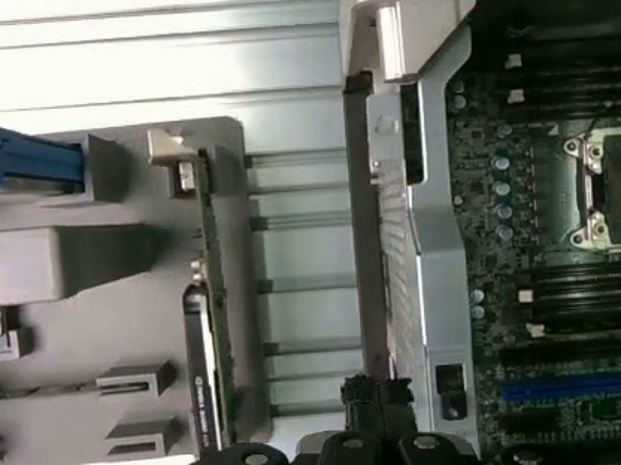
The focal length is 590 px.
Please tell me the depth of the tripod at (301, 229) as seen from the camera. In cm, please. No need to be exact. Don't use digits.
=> Not visible.
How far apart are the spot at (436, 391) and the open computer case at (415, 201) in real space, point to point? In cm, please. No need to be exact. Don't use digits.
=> Seven centimetres.
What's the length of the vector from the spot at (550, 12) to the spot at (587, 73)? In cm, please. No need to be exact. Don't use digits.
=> Six centimetres.
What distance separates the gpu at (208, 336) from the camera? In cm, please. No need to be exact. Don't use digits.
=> Twenty-nine centimetres.
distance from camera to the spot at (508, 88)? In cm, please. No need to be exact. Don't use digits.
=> Thirty-four centimetres.
